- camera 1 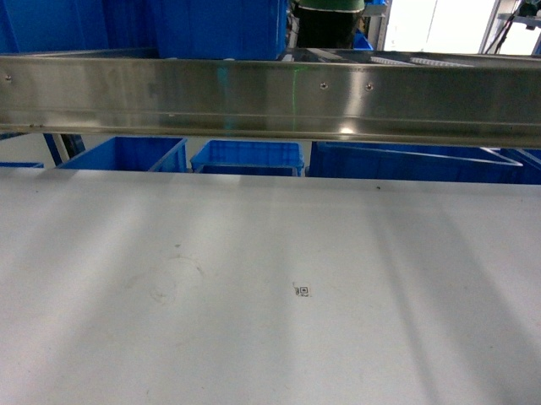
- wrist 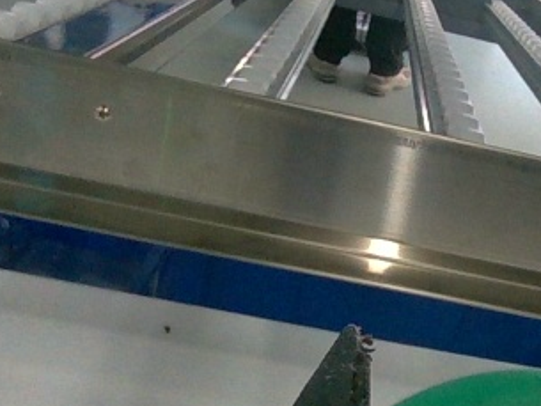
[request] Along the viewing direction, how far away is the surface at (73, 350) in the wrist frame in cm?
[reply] 45.3 centimeters.
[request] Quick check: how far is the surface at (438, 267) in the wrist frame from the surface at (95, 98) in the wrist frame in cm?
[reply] 20.6 centimeters.
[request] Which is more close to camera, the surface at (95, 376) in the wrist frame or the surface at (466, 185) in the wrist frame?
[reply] The surface at (466, 185) in the wrist frame.
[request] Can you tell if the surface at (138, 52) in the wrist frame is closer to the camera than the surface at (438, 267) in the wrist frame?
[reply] No.
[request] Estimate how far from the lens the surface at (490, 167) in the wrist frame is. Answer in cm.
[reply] 36.5 centimeters.
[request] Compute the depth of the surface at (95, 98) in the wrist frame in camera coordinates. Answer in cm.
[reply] 38.4 centimeters.
